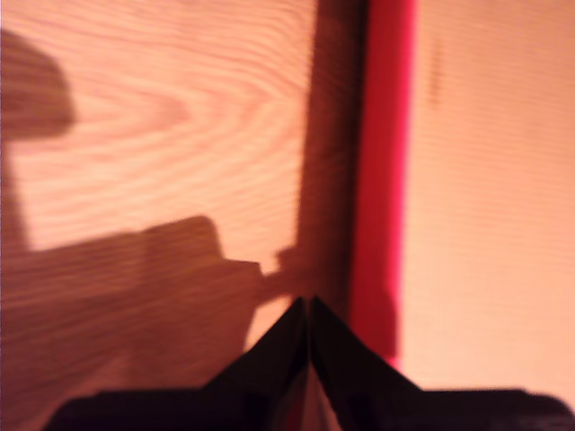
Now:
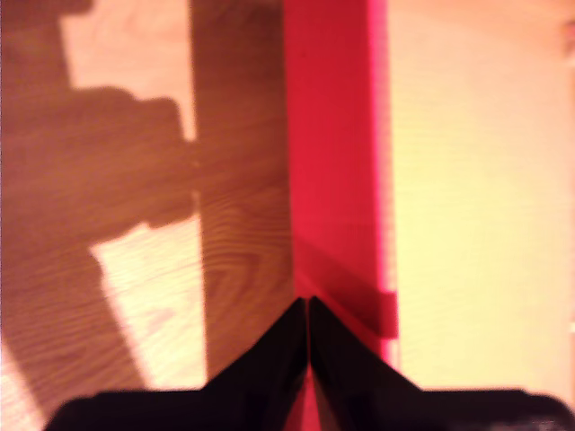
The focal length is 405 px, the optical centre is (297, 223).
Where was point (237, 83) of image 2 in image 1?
out of view
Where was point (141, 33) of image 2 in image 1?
out of view
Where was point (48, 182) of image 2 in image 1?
out of view
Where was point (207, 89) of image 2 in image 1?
out of view
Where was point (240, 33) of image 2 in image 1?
out of view
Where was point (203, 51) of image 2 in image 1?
out of view
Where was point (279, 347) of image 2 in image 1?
on the gripper
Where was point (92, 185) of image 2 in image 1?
out of view
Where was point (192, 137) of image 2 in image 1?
out of view
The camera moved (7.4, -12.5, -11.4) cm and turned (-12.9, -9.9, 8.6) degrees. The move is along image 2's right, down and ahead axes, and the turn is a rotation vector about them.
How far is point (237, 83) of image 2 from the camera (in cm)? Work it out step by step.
Same point in image 1: out of view, so can't triangulate
Depth by eye ≈ 28.4 cm
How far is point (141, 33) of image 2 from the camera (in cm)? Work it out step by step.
Same point in image 1: out of view, so can't triangulate
Depth by eye ≈ 25.3 cm
